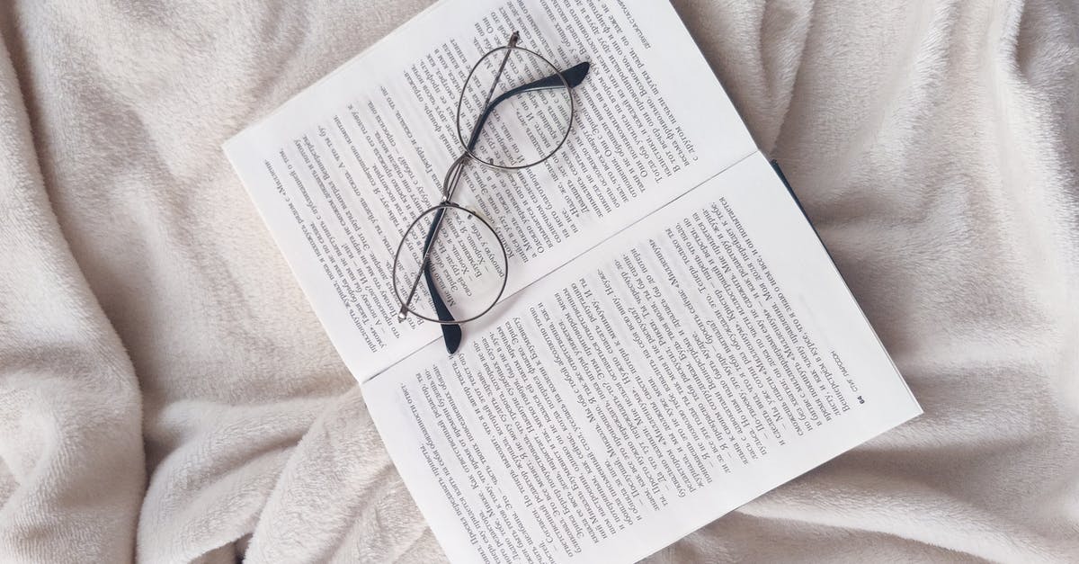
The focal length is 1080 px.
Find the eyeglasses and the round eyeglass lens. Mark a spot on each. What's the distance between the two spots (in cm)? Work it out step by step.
Eyeglasses: pixel (494, 146), depth ≈ 48.1 cm
Round eyeglass lens: pixel (513, 109), depth ≈ 48.0 cm
Difference across the image ≈ 1.8 cm
Depth difference = 48.1 - 48.0 = 0.1 cm
Distance = √(difference across the image² + depth difference²) = √(1.8² + 0.1²) = 1.8 cm
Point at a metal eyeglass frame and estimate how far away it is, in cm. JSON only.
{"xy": [455, 176], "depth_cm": 47.9}
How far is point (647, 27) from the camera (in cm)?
47.3
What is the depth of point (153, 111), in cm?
51.6
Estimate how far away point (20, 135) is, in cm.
50.6
